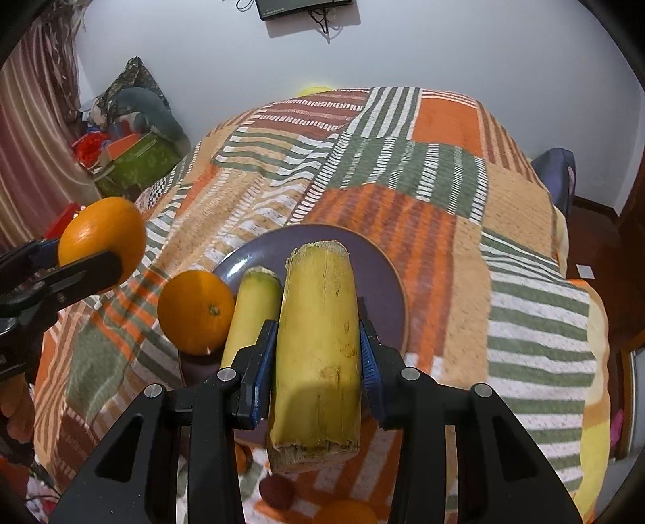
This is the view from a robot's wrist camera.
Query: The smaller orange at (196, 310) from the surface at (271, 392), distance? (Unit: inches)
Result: 4.0in
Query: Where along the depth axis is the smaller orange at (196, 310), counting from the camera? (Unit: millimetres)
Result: 162mm
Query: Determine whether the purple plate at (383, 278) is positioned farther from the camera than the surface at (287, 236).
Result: No
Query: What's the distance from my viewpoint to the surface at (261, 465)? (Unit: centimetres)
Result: 12.6cm
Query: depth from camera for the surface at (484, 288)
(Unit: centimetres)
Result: 16.6cm
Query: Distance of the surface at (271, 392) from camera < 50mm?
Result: No
